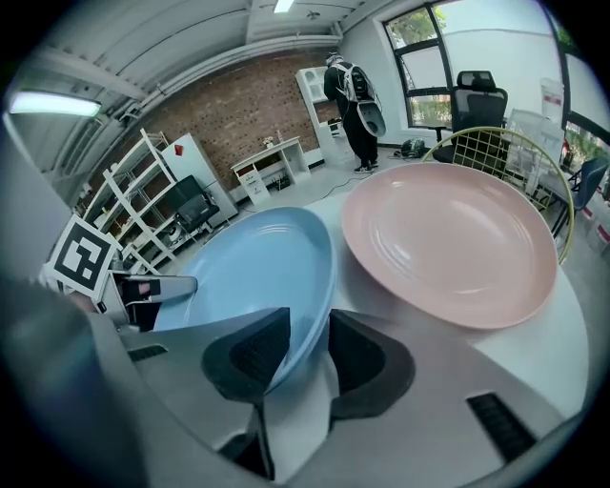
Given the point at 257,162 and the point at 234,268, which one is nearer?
the point at 234,268

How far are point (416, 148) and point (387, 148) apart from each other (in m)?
1.057

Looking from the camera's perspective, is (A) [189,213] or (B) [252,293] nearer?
(B) [252,293]

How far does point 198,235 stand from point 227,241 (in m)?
2.786

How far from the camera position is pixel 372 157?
1.812 metres

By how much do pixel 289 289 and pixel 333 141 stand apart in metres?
2.737

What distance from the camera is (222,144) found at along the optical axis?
2.062 meters

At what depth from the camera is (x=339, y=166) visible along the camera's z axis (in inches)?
95.14

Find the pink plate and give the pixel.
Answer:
(448, 238)

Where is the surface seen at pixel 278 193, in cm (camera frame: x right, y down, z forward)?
(-47.8, -80.3, 236.3)

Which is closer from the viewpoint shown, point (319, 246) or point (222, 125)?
point (319, 246)

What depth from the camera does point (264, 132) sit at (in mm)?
2228

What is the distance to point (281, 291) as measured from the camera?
5.56 inches

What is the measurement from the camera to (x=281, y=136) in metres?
2.270

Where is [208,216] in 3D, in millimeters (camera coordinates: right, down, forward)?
(-1198, -285, 1549)

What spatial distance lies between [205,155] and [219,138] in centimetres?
50.4

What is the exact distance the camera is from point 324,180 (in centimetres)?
210.3

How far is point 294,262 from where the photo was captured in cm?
15.1
